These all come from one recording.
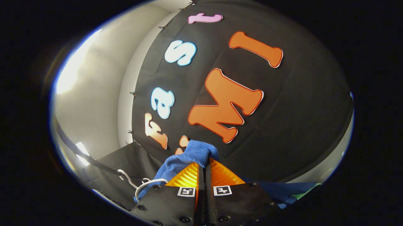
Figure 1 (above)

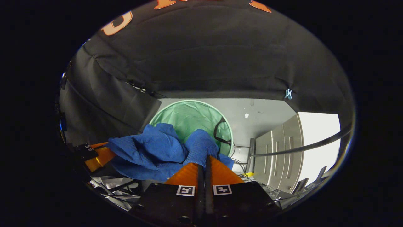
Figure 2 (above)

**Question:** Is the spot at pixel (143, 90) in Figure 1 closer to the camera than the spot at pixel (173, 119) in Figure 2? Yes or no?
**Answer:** no

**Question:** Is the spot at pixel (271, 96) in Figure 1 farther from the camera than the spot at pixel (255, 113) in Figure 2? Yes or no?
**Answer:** no

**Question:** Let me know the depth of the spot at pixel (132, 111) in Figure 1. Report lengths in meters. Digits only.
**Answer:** 0.883

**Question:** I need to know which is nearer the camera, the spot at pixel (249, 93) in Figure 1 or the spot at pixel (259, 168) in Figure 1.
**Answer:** spot at pixel (249, 93) in Figure 1

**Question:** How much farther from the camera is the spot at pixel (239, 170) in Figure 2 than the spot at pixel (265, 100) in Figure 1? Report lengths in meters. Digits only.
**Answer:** 0.216

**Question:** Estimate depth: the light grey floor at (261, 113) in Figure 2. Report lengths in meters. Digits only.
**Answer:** 0.833

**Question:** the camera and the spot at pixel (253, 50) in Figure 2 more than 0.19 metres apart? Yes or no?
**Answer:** yes

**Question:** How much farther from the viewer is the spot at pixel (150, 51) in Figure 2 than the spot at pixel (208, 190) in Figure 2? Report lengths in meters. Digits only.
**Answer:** 0.405

